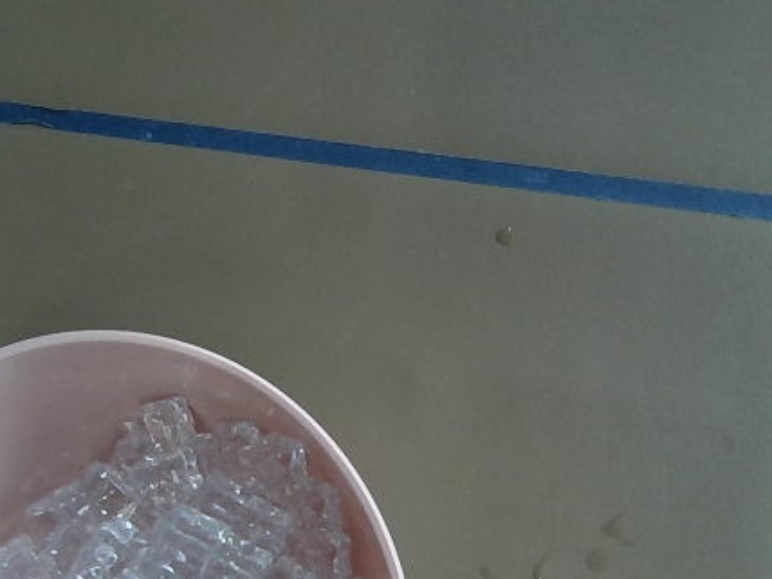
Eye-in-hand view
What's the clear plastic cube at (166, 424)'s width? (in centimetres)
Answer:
1.9 cm
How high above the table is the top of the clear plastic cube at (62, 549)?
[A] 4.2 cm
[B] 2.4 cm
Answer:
A
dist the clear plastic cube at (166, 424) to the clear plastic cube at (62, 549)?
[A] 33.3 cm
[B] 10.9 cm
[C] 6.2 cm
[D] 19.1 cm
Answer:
C
